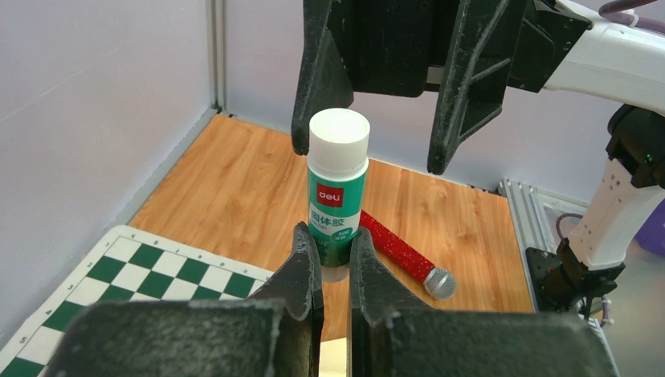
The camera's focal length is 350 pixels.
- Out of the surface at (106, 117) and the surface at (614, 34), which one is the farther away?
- I think the surface at (106, 117).
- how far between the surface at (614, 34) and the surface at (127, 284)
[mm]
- About 611 mm apart.
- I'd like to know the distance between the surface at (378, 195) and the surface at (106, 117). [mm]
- About 491 mm, straight-line.
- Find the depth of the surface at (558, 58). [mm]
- Roughly 252 mm from the viewpoint.
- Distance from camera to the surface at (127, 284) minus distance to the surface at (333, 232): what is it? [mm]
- 374 mm behind.
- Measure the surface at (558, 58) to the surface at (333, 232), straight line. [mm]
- Approximately 240 mm.
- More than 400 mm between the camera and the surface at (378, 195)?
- yes
